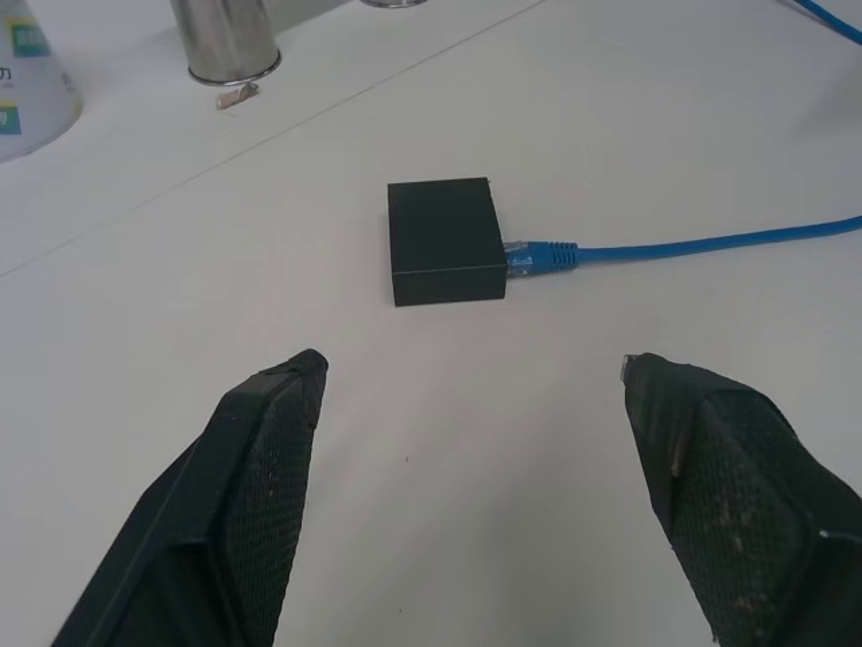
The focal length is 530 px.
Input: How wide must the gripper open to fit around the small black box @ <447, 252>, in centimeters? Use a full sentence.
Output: The real width of the small black box @ <447, 252> is roughly 4.4cm.
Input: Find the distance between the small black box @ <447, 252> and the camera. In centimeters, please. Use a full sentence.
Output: Relative to the camera, the small black box @ <447, 252> sits at a depth of 21.3cm.
